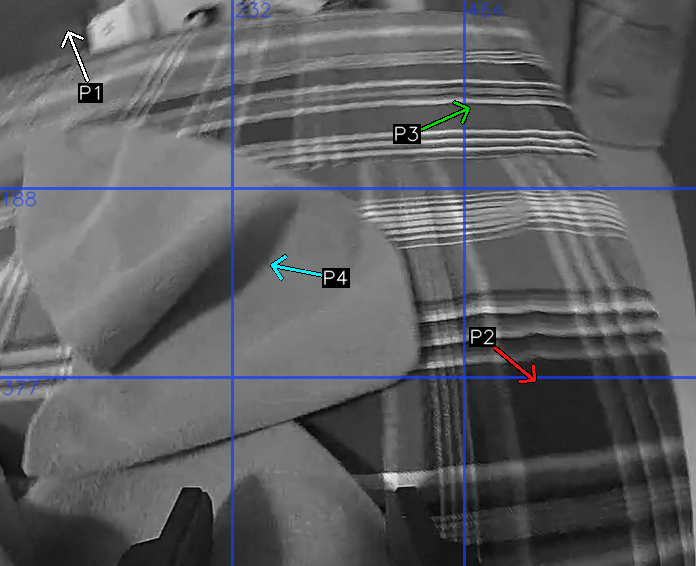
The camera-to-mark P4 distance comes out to eighteen centimetres.
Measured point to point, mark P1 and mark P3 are one hundred thirty-six centimetres apart.
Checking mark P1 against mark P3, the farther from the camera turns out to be mark P1.
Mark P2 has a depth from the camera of sixteen centimetres.
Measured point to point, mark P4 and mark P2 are ten centimetres apart.
